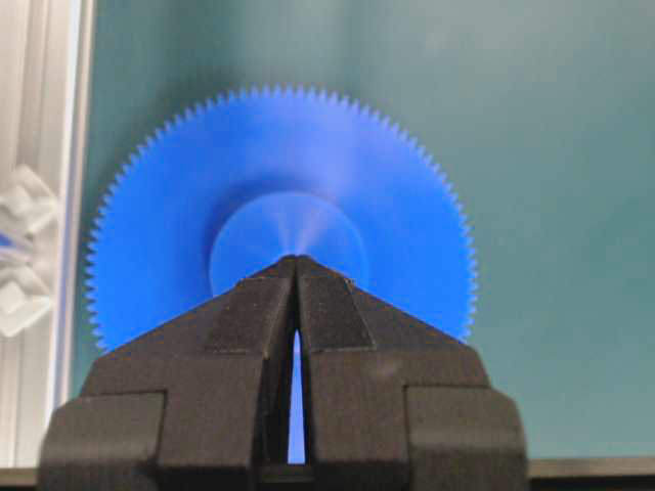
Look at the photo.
> Is point 44,89 nearer than 200 mm to the camera or not?
no
> Is the large gear @ 281,219 nearer than 500 mm to the camera or not?
yes
> Is point 121,105 nearer than 100 mm to the camera or not?
no
> Is point 239,64 nearer than 700 mm to the camera or not?
yes
> Is point 341,410 nearer than 36 mm to the camera or not?
no
